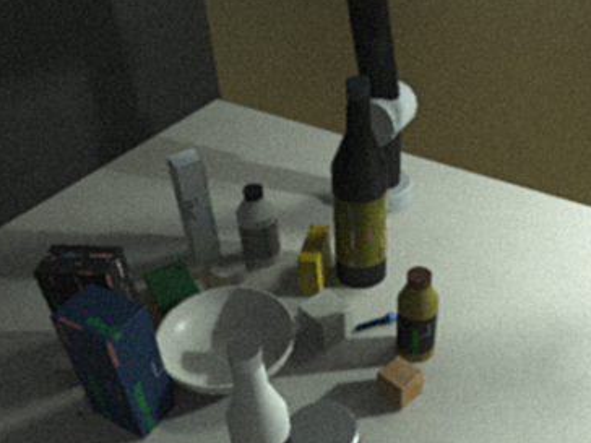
how far away is the bottle at (260, 432) from the sponge at (169, 286)
No need to be exact. Say it as you would aloud. sixteen inches
What's the depth of the sponge at (169, 286) in this frame? No need to be exact. Say it as you would aloud. thirty-seven inches
Is it the case that the point at (335, 276) is closer to the camera than the bottle at (260, 432)? True or false? false
